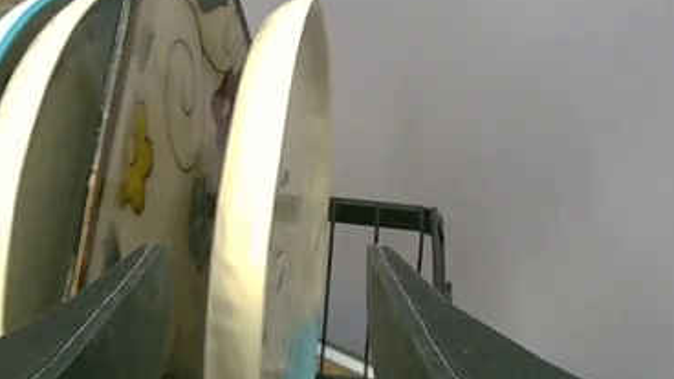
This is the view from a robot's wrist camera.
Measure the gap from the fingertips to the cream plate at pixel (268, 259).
2.5 cm.
